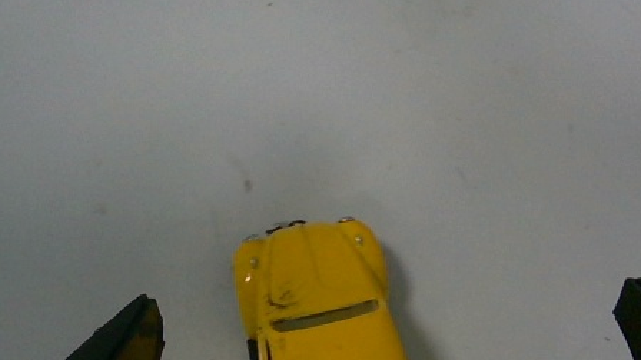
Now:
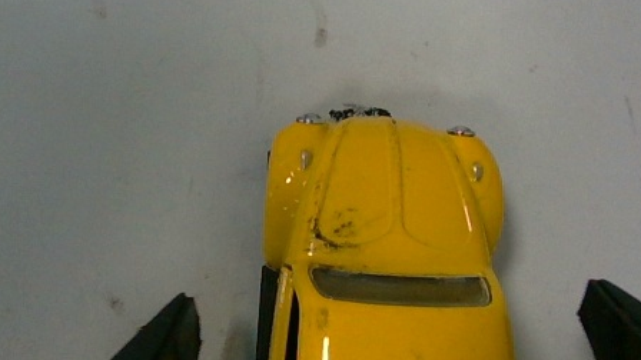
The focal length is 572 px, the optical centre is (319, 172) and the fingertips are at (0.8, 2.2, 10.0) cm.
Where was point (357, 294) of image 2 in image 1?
[300, 327]
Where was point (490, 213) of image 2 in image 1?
[373, 262]
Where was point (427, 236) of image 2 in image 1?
[335, 285]
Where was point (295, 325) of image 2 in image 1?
[272, 358]
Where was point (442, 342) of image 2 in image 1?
[352, 336]
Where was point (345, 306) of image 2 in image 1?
[293, 333]
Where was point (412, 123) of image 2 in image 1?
[315, 223]
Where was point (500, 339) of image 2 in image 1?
[387, 326]
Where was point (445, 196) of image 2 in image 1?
[342, 259]
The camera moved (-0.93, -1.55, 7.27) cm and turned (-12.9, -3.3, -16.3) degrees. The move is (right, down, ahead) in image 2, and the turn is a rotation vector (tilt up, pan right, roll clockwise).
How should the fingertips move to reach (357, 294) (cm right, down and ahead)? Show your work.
In image 1: (300, 327)
Lens distortion: small
With the camera's turn undone = (300, 327) rotated by (12.9, 3.3, 16.3) degrees = (309, 190)
Shift in y = 190 − 294 = -104 px
Pixels from centre = 190 − 172 = 18 px
Depth = (focal length × move down − pixels from centre × move ahead) / shift = (572 × (-1.55) − 18 × 7.27) / (-104) = (-886.6 − 130.86) / (-104) = -1017.46 / (-104) = 9.8 cm
Right of the camera = (x − centre x) × depth / focal length = (357 − 319) × 9.8 / 572 = 0.7 cm
Down from the camera = (y − centre y) × depth / focal length = (294 − 172) × 9.8 / 572 = 2.1 cm
Offset = (right, down, depth) − fingertips = (0.7, 2.1, 9.8) − (0.8, 2.2, 10.0) = (-0.1, -0.1, -0.2) cm
Between the fingers? yes
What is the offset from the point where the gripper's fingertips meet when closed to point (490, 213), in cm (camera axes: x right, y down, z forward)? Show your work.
In image 1: (373, 262)
Lens distortion: small
With the camera's turn undone = (373, 262) rotated by (12.9, 3.3, 16.3) degrees = (396, 150)
Shift in x = 396 − 490 = -94 px
Pixels from centre = 396 − 319 = 77 px
Depth = (focal length × move right − pixels from centre × move ahead) / shift = (572 × (-0.93) − 77 × 7.27) / (-94) = (-531.96 − 559.79) / (-94) = -1091.75 / (-94) = 11.6 cm
Right of the camera = (x − centre x) × depth / focal length = (490 − 319) × 11.6 / 572 = 3.5 cm
Down from the camera = (y − centre y) × depth / focal length = (213 − 172) × 11.6 / 572 = 0.8 cm
Offset = (right, down, depth) − fingertips = (3.5, 0.8, 11.6) − (0.8, 2.2, 10.0) = (2.7, -1.4, 1.6) cm
Between the fingers? no
